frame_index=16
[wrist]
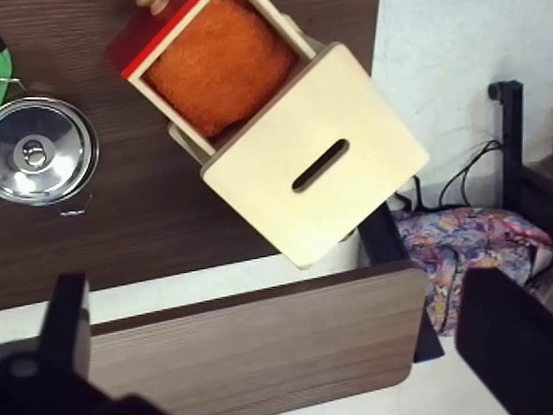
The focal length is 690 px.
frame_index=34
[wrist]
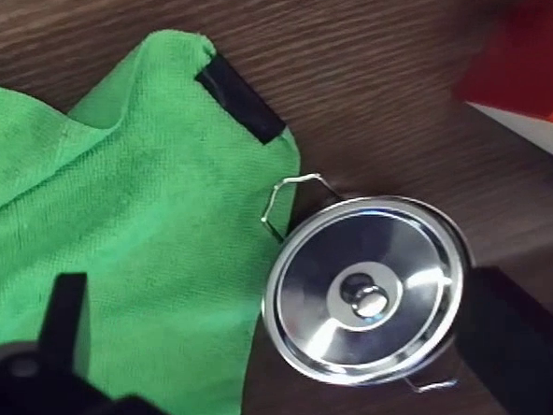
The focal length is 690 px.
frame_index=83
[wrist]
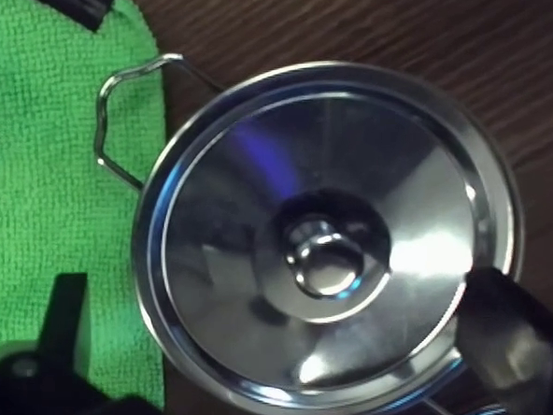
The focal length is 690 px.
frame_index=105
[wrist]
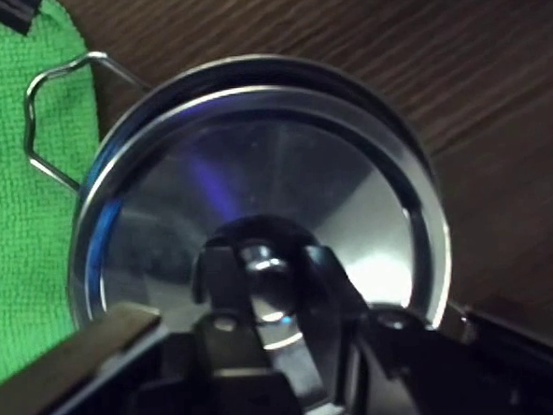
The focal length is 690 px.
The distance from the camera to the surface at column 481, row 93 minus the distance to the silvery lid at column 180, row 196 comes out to 3.8 centimeters.
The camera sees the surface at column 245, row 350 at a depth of 11.6 centimeters.
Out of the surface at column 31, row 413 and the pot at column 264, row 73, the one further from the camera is the pot at column 264, row 73.
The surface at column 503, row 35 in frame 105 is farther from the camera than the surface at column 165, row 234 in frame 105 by 3.2 centimeters.
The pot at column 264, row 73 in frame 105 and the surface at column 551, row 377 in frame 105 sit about 9.8 centimeters from each other.
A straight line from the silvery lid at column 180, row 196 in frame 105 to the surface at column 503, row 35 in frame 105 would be 11.0 centimeters long.
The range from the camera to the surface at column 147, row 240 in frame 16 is 67.3 centimeters.
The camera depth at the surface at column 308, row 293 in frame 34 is 34.7 centimeters.
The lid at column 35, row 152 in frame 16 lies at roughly 55.2 centimeters from the camera.
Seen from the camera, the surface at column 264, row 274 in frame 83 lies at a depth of 19.7 centimeters.
